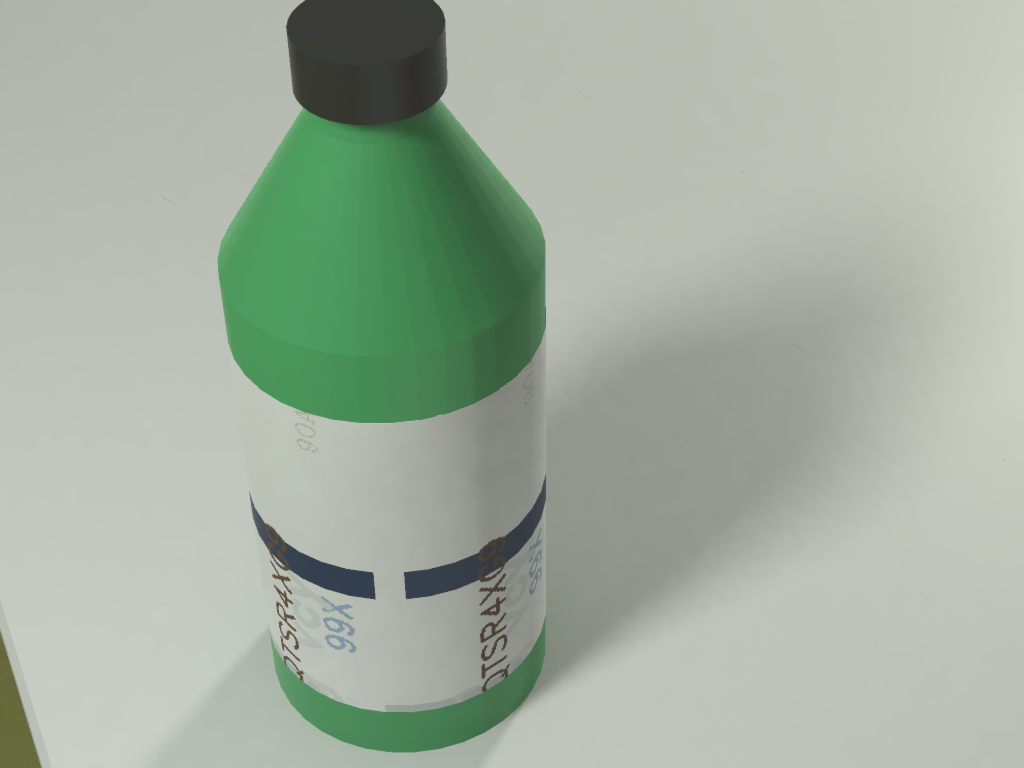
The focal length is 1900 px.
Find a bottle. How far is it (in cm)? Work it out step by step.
Location: (391, 392)
Opposite edges: (233, 376), (545, 376)
Apparent span = 545 − 233 = 312 px
Real span ≈ 6.6 cm
Distance = focal length × real span ÷ apparent span = 1900 × 6.6 ÷ 312 = 40.2 cm
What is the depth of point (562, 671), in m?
0.468
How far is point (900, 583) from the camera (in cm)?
48.9
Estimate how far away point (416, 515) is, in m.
0.399
